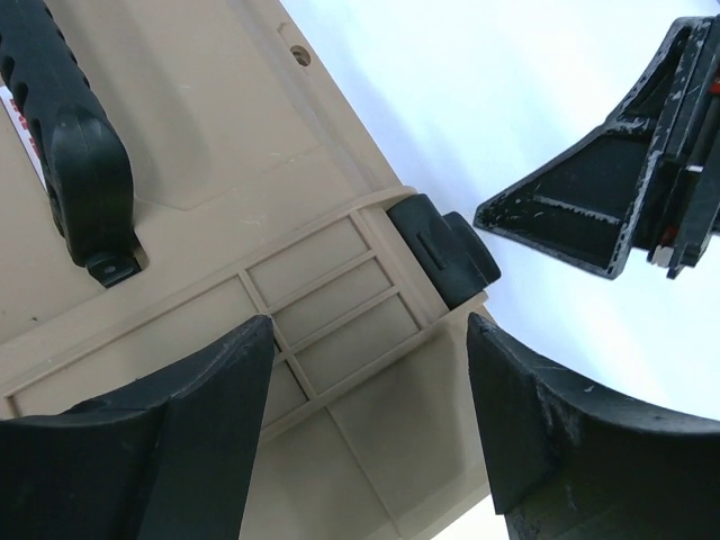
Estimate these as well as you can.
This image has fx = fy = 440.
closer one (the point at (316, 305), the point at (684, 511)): The point at (684, 511).
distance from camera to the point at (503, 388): 4.2 inches.
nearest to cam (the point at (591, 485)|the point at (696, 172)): The point at (591, 485).
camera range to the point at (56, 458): 2.0 inches.
